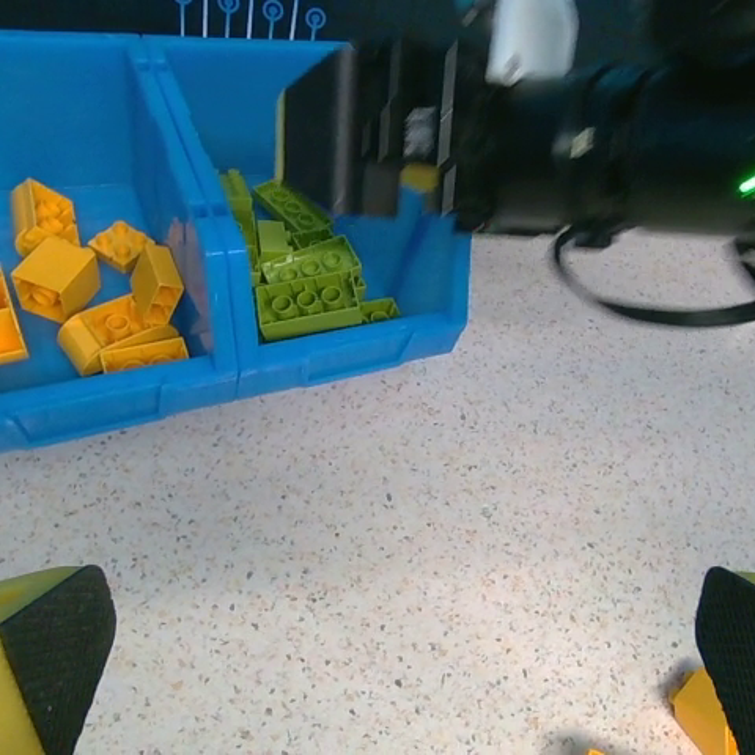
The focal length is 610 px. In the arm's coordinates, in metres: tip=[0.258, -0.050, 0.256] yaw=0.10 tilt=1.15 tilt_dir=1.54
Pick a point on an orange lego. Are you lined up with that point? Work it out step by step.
Orange lego: at (699, 711)
Spot straight below the gripper: below the image
Offset right in the image ≈ 0.231 m
Offset up in the image ≈ 0.030 m
Image right, in the arm's axes = (cos(yaw), sin(yaw)) = (cos(0.10), sin(0.10)) = (0.995, 0.100)
Image up, in the arm's axes = (-sin(yaw), cos(yaw)) = (-0.100, 0.995)
Move = offset right · image right + offset up · image up = 0.231 · (0.995, 0.100) + 0.030 · (-0.100, 0.995) = (0.227, 0.053) m
Goal = tip + move = (0.258, -0.050) + (0.227, 0.053) = (0.485, 0.003) m
Length of the move = √(0.227² + 0.053²) = 0.233 m
Lined up (within 0.02 m)? 0.233 ≥ 0.02, so no
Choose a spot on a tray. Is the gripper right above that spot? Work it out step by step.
Tray: at (334, 354)
Spot straight below the gripper: below the image
Offset right in the image ≈ 0.010 m
Offset up in the image ≈ 0.203 m
Image right, in the arm's axes = (cos(yaw), sin(yaw)) = (cos(0.10), sin(0.10)) = (0.995, 0.100)
Image up, in the arm's axes = (-sin(yaw), cos(yaw)) = (-0.100, 0.995)
Move = offset right · image right + offset up · image up = 0.010 · (0.995, 0.100) + 0.203 · (-0.100, 0.995) = (-0.010, 0.203) m
Goal = tip + move = (0.258, -0.050) + (-0.010, 0.203) = (0.248, 0.153) m
Length of the move = √((-0.010)² + 0.203²) = 0.203 m
Lined up (within 0.02 m)? 0.203 ≥ 0.02, so no
